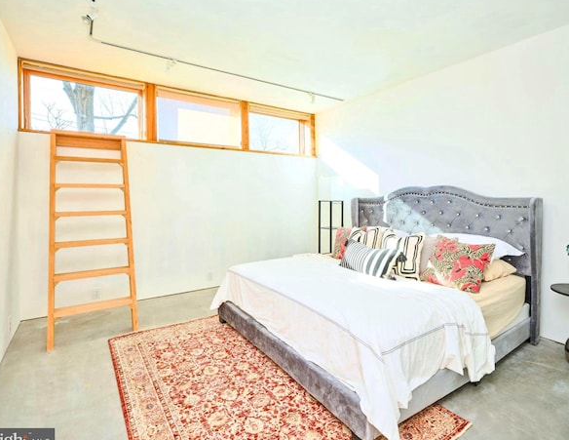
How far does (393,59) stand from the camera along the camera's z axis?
311cm

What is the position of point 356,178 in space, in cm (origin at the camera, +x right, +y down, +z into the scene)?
(103, -60, 450)

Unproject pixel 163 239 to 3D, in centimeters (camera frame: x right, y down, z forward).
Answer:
(-152, 24, 399)

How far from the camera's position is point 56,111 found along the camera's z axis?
342 cm

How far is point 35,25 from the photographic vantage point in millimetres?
2584

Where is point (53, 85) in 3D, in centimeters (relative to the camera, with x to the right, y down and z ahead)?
(-249, -145, 340)

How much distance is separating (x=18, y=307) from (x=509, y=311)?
14.4ft

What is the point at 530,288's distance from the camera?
2.69 meters

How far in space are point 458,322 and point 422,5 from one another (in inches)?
86.1

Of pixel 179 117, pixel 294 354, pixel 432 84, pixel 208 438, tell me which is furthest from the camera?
pixel 179 117

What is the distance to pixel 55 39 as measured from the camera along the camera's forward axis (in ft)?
9.20

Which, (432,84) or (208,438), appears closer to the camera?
(208,438)

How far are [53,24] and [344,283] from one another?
312cm

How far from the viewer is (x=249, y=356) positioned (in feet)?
8.22

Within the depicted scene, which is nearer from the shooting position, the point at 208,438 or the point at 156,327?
the point at 208,438

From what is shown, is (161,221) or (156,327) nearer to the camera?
(156,327)

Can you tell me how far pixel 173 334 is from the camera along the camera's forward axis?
115 inches

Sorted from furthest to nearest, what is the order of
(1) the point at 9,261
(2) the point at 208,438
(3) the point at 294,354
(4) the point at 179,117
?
(4) the point at 179,117 → (1) the point at 9,261 → (3) the point at 294,354 → (2) the point at 208,438

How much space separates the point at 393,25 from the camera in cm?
251

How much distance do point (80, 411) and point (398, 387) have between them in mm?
1814

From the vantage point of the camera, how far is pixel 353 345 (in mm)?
1661

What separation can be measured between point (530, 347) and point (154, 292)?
12.8 ft

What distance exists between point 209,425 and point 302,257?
6.44ft
